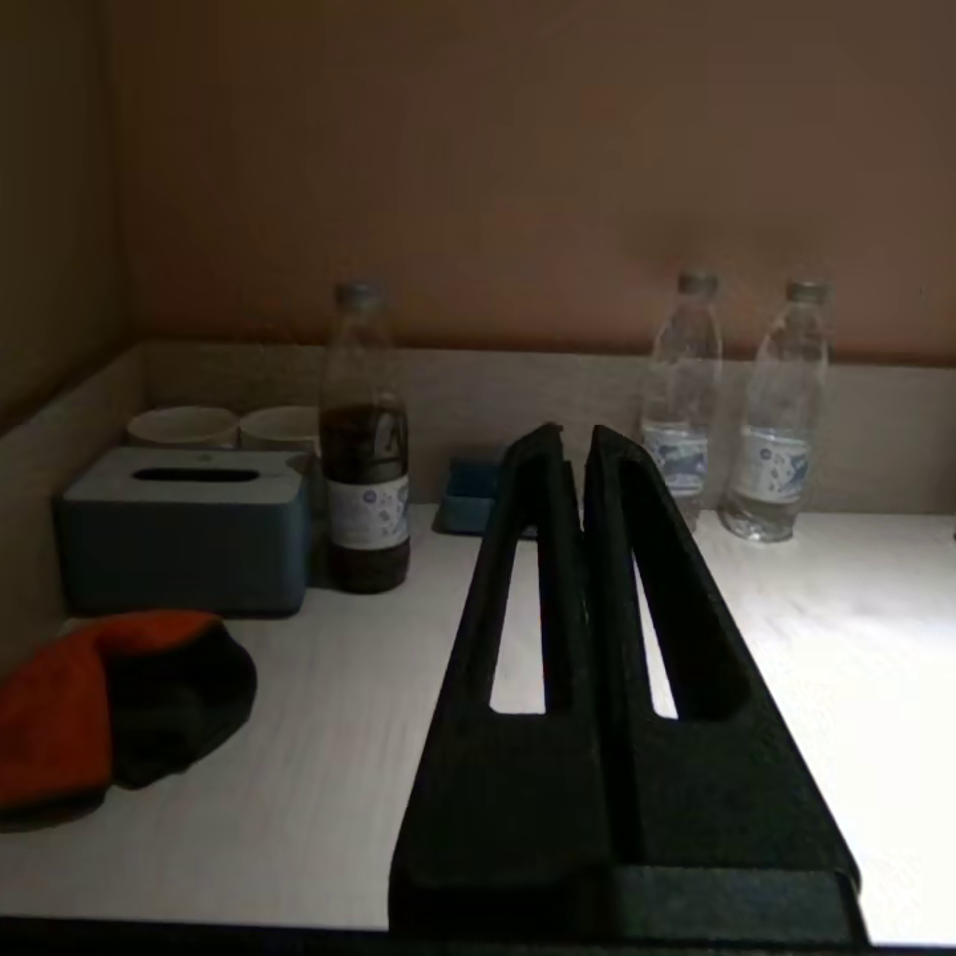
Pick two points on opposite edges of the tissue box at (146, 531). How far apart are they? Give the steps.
Real size ≈ 16.5 cm
Opposite edges: (57, 531), (310, 531)
Apparent size = 310 − 57 = 253 px
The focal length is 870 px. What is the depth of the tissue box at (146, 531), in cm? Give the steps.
Depth = focal length × real size / apparent size = 870 × 16.5 / 253 = 56.7 cm
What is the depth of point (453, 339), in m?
0.771
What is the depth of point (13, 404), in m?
0.541
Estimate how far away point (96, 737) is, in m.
0.447
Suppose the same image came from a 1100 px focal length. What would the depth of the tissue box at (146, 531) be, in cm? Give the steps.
Depth = focal length × real size / apparent size = 1100 × 16.5 / 253 = 71.7 cm
